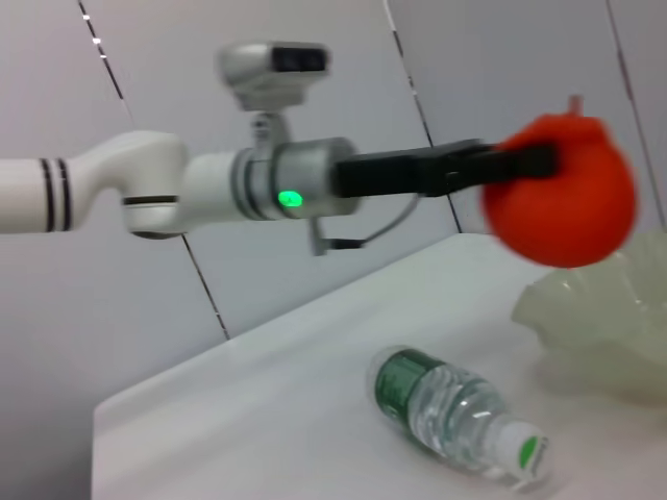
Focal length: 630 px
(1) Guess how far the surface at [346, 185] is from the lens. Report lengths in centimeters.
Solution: 44.7 cm.
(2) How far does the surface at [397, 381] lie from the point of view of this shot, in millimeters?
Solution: 470 mm.
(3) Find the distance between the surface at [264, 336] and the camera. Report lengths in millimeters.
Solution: 865 mm.
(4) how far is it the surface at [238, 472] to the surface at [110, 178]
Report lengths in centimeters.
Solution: 27.0 cm.
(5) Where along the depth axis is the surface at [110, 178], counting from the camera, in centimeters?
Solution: 52.0 cm.
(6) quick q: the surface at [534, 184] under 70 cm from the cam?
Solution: Yep.
